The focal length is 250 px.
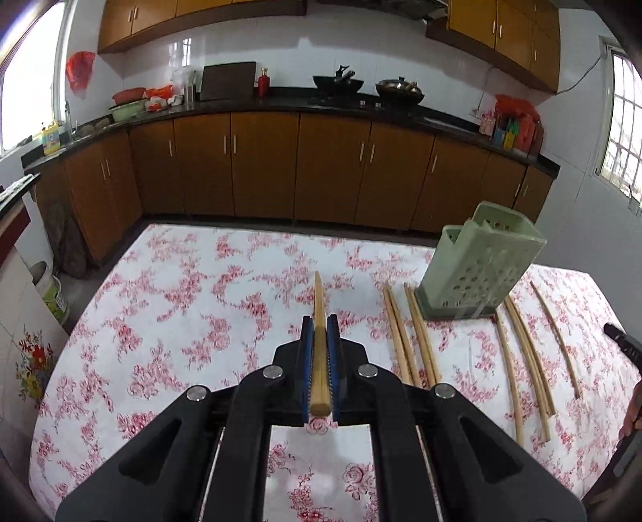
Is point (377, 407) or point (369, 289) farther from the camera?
point (369, 289)

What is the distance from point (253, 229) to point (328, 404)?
1.491m

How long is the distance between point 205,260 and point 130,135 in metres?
1.507

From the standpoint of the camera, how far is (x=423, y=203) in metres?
1.415

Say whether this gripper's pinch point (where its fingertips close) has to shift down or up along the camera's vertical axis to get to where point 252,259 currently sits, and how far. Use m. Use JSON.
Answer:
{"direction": "up", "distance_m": 0.037}

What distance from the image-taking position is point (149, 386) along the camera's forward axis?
0.173 m

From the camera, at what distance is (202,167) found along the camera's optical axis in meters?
1.265

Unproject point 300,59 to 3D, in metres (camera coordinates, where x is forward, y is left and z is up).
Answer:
(1.289, 0.138, 1.394)

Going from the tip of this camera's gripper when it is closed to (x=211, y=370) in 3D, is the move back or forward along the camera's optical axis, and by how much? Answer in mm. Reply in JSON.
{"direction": "forward", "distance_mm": 74}

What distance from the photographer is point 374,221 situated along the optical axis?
1.509m

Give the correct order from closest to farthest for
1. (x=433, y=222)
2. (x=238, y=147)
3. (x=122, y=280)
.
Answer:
(x=122, y=280), (x=238, y=147), (x=433, y=222)

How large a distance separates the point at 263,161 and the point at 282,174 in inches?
5.18

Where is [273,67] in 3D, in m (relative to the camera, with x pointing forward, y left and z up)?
(1.322, 0.332, 1.357)

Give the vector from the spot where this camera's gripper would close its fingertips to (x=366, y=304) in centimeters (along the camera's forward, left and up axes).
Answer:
(16.3, -5.6, -1.7)

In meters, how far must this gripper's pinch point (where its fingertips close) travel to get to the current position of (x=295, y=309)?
0.150

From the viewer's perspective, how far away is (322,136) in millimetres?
1179

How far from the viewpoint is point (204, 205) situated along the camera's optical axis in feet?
4.684

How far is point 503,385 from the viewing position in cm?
20.5

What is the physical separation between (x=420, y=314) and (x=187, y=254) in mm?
328

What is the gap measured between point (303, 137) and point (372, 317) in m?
1.161

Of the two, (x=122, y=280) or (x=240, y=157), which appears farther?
(x=240, y=157)

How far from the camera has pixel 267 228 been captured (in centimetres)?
149.9

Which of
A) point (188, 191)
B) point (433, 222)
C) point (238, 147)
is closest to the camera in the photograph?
point (238, 147)

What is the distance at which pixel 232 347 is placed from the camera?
0.228 metres

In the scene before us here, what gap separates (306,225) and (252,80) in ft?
3.671

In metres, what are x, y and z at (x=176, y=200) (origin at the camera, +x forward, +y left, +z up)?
(1.391, 0.942, 0.398)

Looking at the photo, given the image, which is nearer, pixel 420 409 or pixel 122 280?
pixel 420 409
